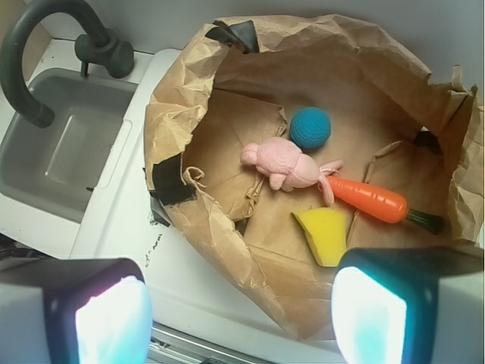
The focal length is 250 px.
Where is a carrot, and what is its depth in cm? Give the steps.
Location: (383, 204)
Edges: (331, 186), (442, 226)
Apparent size = sqrt((442 - 331)**2 + (226 - 186)**2) = 118 px
Actual size ~ 10.6 cm
Distance = focal length * actual size / apparent size = 250 * 10.6 / 118 = 22.5 cm
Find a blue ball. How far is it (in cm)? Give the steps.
Location: (311, 129)
Edges: (310, 107), (310, 148)
Apparent size = 148 - 107 = 41 px
Actual size ~ 4.1 cm
Distance = focal length * actual size / apparent size = 250 * 4.1 / 41 = 25.0 cm
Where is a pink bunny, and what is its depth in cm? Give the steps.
Location: (290, 170)
Edges: (241, 151), (326, 180)
Apparent size = sqrt((326 - 241)**2 + (180 - 151)**2) = 90 px
Actual size ~ 8.7 cm
Distance = focal length * actual size / apparent size = 250 * 8.7 / 90 = 24.2 cm
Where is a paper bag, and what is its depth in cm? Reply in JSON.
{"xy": [246, 72], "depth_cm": 26.3}
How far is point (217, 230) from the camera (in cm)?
13.8
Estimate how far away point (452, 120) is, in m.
0.181
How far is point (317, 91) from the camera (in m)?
0.265
